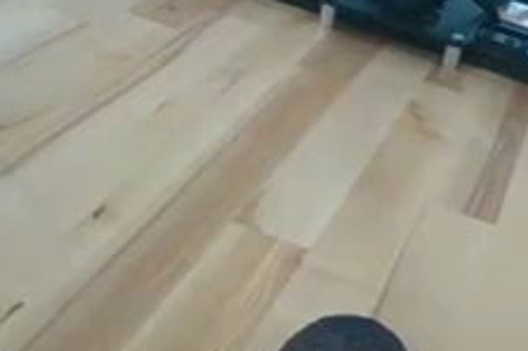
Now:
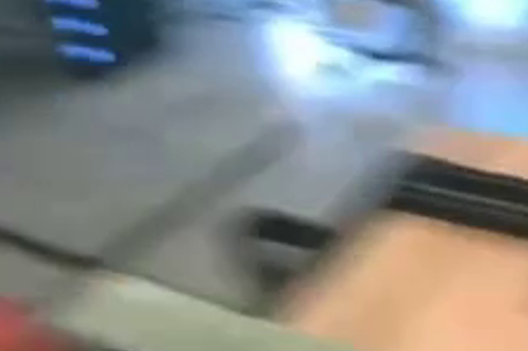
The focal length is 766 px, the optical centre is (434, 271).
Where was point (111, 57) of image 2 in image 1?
out of view
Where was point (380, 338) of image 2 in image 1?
out of view
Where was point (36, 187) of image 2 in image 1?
out of view
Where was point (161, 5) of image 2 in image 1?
out of view
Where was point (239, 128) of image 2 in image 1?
out of view
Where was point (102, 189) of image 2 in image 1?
out of view
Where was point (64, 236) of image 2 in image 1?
out of view
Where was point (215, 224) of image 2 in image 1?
out of view
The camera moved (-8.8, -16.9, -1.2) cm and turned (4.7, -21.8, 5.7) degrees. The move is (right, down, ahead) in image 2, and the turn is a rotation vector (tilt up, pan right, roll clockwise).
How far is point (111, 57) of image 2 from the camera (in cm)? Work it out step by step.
Match in image 1: out of view, so can't triangulate
Depth ≈ 371.1 cm
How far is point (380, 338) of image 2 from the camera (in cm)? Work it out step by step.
Match in image 1: out of view, so can't triangulate
Depth ≈ 62.6 cm
